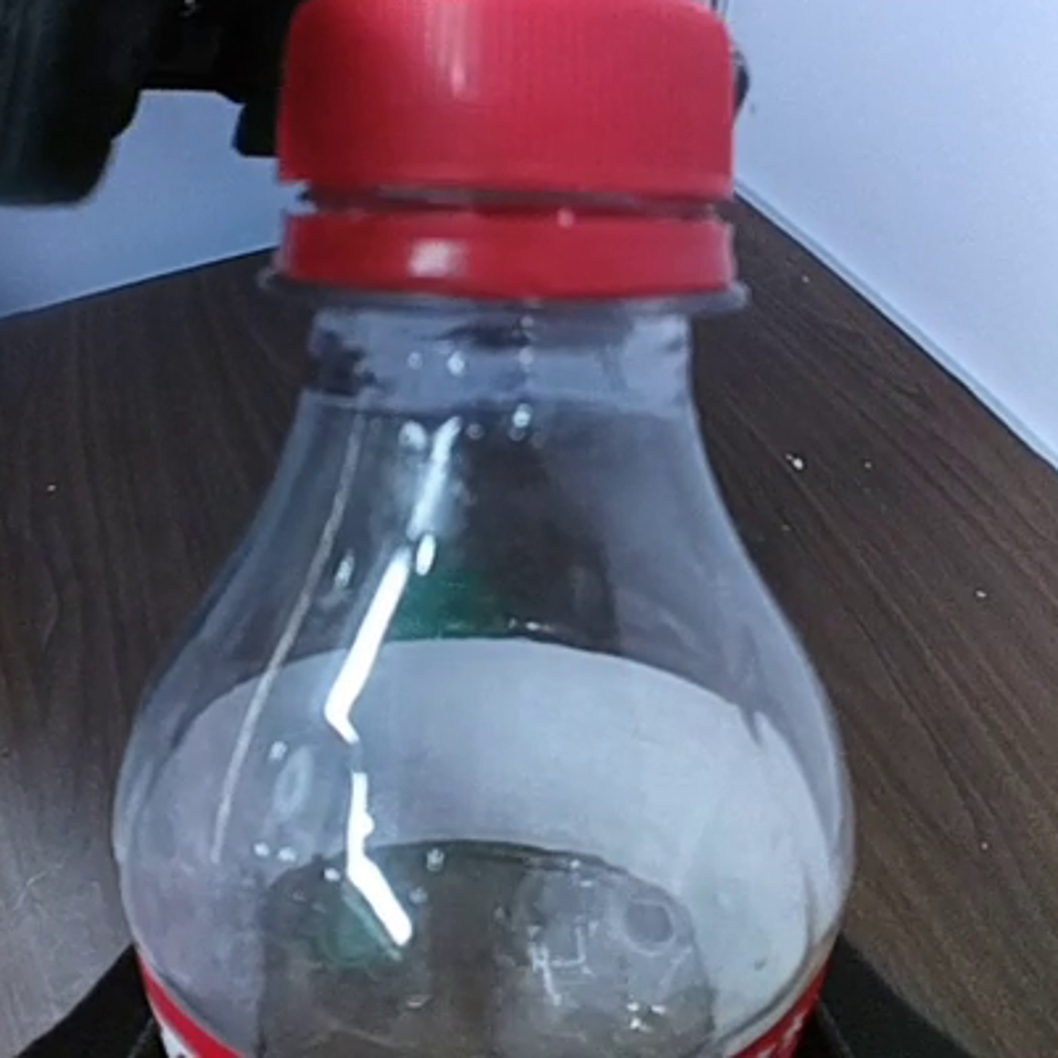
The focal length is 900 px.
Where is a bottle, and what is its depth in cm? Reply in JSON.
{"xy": [486, 779], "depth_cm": 5.6}
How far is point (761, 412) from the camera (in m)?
0.553
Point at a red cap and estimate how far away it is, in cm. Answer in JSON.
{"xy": [544, 83], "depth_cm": 5.2}
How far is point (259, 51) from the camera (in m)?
0.129
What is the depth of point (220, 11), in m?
0.127
